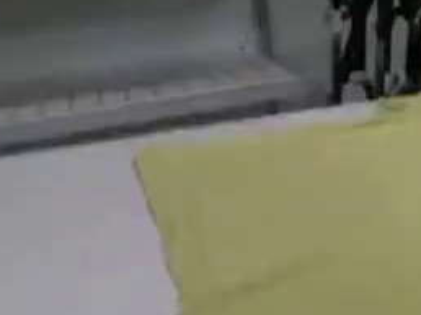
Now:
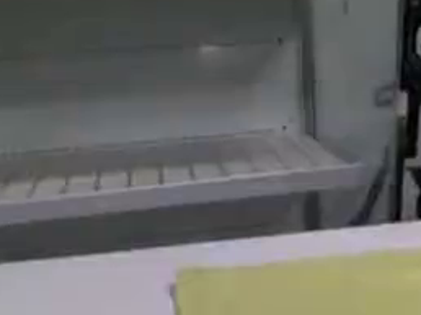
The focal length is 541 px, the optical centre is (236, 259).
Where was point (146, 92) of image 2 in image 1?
[109, 20]
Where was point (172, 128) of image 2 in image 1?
[137, 54]
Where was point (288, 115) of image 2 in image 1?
[244, 36]
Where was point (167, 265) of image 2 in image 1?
[132, 148]
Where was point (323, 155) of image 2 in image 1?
[276, 70]
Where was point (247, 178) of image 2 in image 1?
[205, 93]
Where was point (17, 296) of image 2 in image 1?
[16, 175]
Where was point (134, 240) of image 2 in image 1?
hidden
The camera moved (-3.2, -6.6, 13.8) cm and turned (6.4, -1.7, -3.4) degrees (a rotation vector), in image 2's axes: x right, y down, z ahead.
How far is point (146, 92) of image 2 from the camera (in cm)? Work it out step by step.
Match in image 1: (109, 20)
Lens distortion: small
Corrected for the turn = (109, 20) rotated by (-6.4, 1.7, 3.4) degrees = (143, 84)
Parallax in y = 84 - 92 = -8 px, too small to triangulate
Depth: about 122.8 cm
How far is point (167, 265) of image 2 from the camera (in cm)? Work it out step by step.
Match in image 1: (132, 148)
Lens distortion: small
Corrected for the turn = (132, 148) rotated by (-6.4, 1.7, 3.4) degrees = (155, 205)
Parallax in y = 205 - 265 = -60 px
Pixels from centre = 205 - 259 = -54 px
Depth = (focal length * move down - pixels from centre * move ahead) / parallax = (541 * (-6.6) - (-54) * 13.8) / (-60) = (-3570.6 - (-745.2)) / (-60) = -2825.4 / (-60) = 47.1 cm
